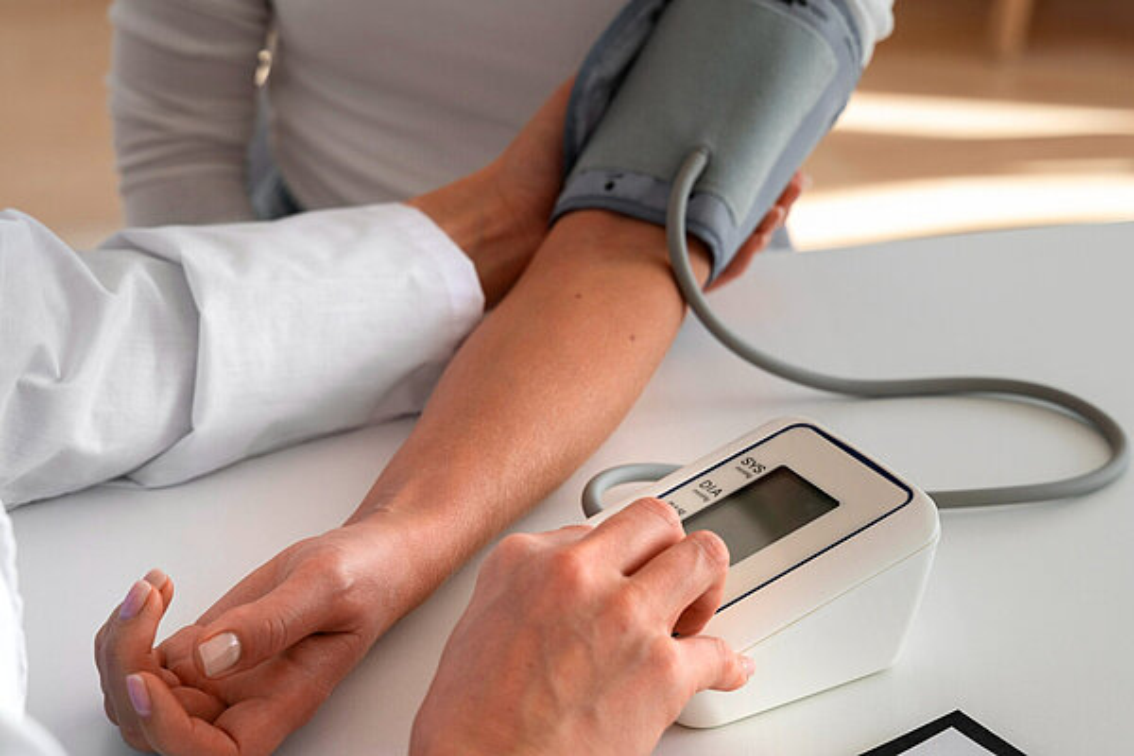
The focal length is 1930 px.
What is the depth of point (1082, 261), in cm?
104.3
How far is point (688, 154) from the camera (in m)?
0.982
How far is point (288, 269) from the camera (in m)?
0.915
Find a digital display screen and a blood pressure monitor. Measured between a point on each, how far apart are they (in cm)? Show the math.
Digital display screen: pixel (762, 513), depth ~ 77.1 cm
Blood pressure monitor: pixel (802, 558), depth ~ 74.1 cm
Difference across the image ~ 2.0 cm
Depth difference = 77.1 - 74.1 = 3.0 cm
Straight-line distance = sqrt(difference across the image**2 + depth difference**2) = sqrt(2.0**2 + 3.0**2) = 3.6 cm
